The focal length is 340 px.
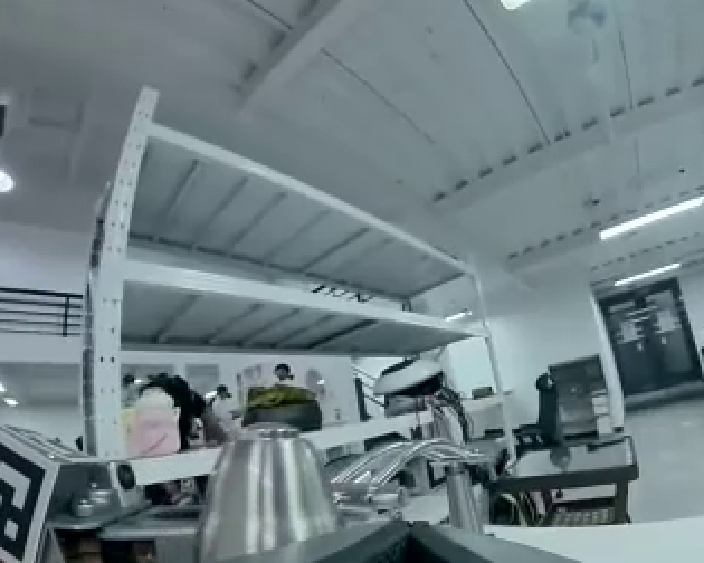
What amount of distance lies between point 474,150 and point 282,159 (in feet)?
4.83

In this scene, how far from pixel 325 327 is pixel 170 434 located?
0.76m

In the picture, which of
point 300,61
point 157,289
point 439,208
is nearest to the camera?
point 157,289

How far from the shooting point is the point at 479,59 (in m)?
1.81

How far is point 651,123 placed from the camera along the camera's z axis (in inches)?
73.35

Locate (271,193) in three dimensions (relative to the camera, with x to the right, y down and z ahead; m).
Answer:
(-0.288, -0.317, 1.226)

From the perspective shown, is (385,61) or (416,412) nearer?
(416,412)

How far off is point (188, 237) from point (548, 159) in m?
2.59

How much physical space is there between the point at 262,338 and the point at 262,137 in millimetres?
1507

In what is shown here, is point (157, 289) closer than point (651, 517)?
Yes

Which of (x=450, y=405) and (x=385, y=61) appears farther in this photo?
(x=385, y=61)

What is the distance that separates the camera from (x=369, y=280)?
2076 mm

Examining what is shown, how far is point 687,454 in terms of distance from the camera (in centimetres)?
192.1

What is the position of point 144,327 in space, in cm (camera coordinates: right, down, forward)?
(-70.6, 13.0, 107.8)

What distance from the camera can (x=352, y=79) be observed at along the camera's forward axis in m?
1.95

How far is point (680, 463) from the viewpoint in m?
1.82

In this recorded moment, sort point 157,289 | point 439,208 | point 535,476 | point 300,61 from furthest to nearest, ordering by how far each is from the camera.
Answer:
point 439,208, point 300,61, point 535,476, point 157,289

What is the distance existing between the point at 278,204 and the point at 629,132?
255.3 centimetres

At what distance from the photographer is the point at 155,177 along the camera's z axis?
105.0 centimetres

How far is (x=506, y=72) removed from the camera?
1.89 metres

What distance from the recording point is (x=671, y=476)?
166.2cm

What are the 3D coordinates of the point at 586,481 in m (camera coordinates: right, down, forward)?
(0.931, 0.782, 0.981)

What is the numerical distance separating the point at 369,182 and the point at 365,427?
224.6cm
